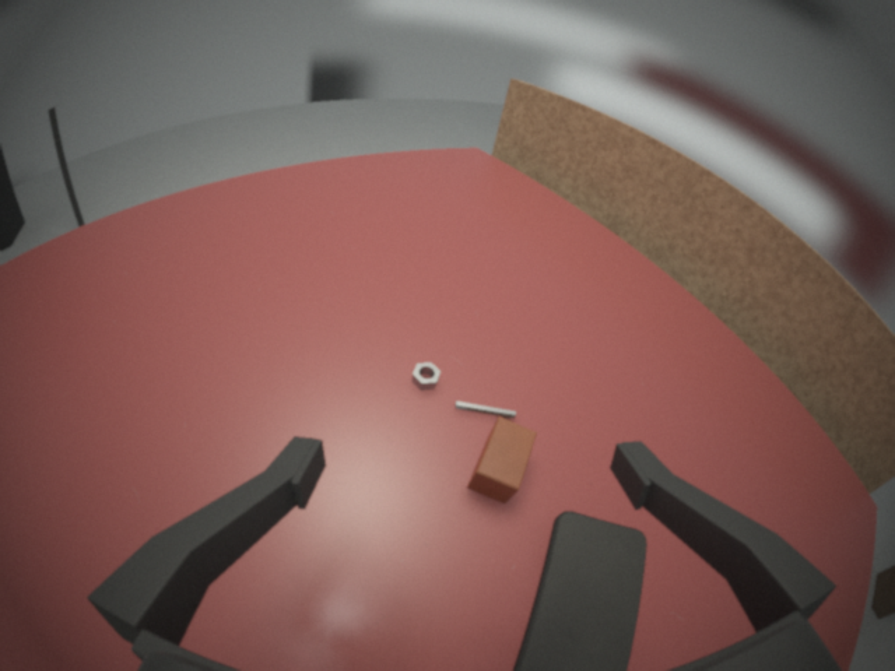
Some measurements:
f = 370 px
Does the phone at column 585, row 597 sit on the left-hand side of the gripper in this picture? no
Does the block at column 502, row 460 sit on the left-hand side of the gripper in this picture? no
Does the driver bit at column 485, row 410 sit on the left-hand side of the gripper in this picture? no
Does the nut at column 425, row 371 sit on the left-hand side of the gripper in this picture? yes
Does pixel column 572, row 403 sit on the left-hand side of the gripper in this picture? no
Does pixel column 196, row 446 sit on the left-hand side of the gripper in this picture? yes
